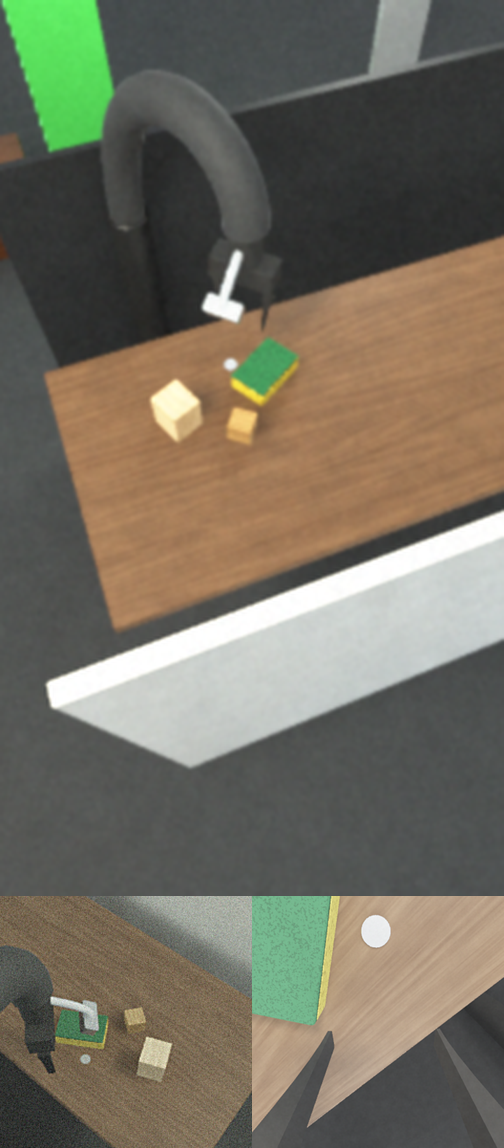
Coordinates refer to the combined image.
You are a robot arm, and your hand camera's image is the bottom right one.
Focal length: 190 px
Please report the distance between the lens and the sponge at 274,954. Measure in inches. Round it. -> Around 5 in.
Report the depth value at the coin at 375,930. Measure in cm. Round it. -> Around 15 cm.
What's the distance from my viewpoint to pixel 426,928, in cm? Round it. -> Around 15 cm.
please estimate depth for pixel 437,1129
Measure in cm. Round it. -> Around 52 cm.
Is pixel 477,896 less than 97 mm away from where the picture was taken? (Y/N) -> N.
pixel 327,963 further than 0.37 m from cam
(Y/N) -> N.
